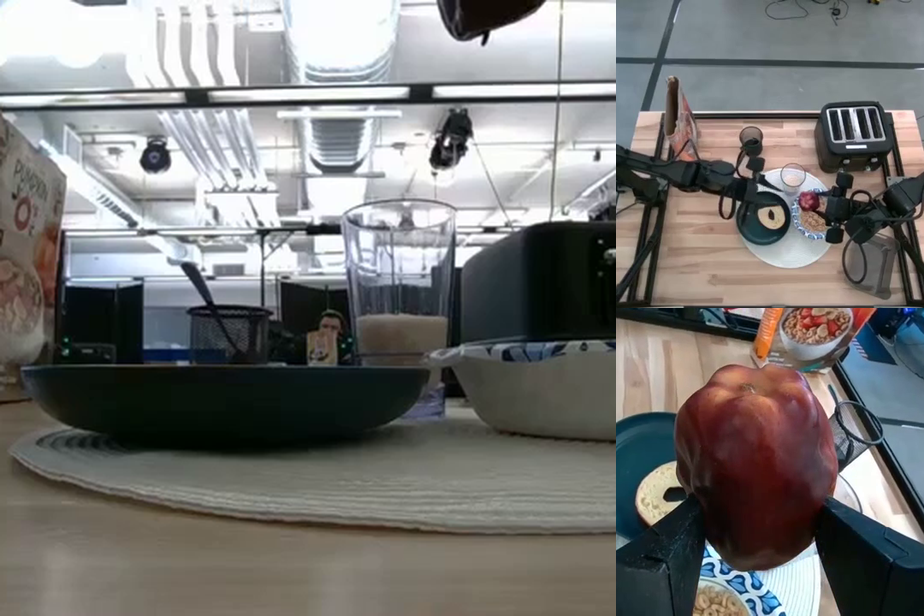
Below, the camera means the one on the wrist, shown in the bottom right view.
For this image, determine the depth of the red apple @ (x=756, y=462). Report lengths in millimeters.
80 mm.
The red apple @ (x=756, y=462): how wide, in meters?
0.050 m.
